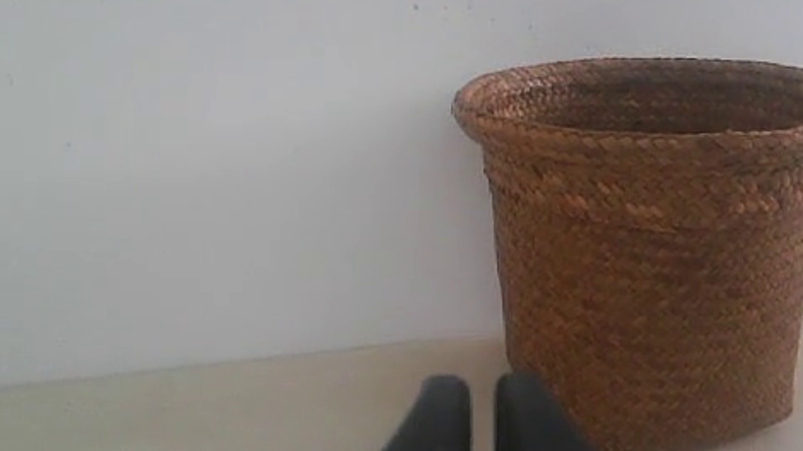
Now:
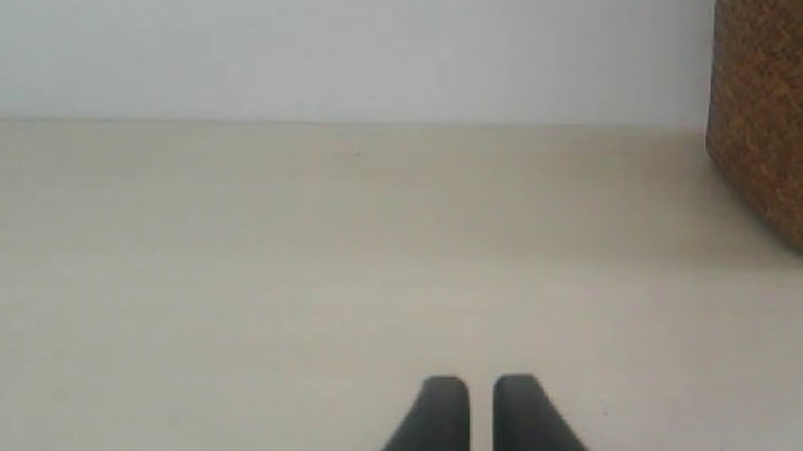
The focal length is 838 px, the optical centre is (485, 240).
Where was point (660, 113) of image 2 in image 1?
[463, 326]
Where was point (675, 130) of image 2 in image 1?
[479, 341]
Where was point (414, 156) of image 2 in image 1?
[222, 404]
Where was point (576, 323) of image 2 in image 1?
out of view
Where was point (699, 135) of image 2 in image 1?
[499, 344]
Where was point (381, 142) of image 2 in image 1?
[187, 391]
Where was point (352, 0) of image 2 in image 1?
[146, 255]
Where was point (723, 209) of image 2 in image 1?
hidden
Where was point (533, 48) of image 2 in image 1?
[335, 281]
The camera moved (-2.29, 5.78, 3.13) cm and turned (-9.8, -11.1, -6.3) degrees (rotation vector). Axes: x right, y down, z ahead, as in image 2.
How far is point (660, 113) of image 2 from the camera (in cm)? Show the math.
Same point in image 1: (463, 326)
Lens distortion: small
Without the rotation = (463, 326) rotated by (9.8, 11.1, 6.3) degrees = (625, 188)
Disparity in y = 188 − 113 = 75 px
Pixels from centre = 188 − 240 = -52 px
Depth = (focal length × move down − pixels from centre × move ahead) / disparity = (838 × 5.78 − (-52) × 3.13) / 75 = (4843.64 − (-162.76)) / 75 = 5006.4 / 75 = 66.8 cm
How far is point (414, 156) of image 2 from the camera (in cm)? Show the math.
Same point in image 1: (222, 404)
Lens distortion: small
Without the rotation = (222, 404) rotated by (9.8, 11.1, 6.3) degrees = (387, 235)
Disparity in y = 235 − 156 = 79 px
Pixels from centre = 235 − 240 = -5 px
Depth = (focal length × move down − pixels from centre × move ahead) / disparity = (838 × 5.78 − (-5) × 3.13) / 79 = (4843.64 − (-15.65)) / 79 = 4859.29 / 79 = 61.5 cm
